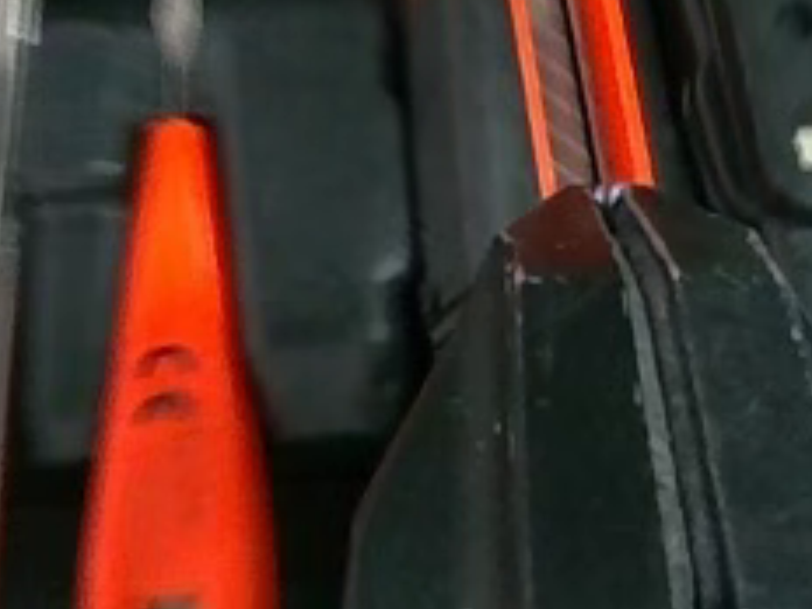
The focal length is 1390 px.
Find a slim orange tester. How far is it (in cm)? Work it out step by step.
Location: (166, 481)
Edge pixels: (83, 548), (276, 551)
Size in the image = sqrt((276 - 83)^2 + (551 - 548)^2) = 193 px
True size: about 1.8 cm
Depth = focal length * true size / size in the image = 1390 * 1.8 / 193 = 13.0 cm
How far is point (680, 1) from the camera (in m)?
0.159
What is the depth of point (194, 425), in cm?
13.6
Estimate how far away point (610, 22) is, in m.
0.157
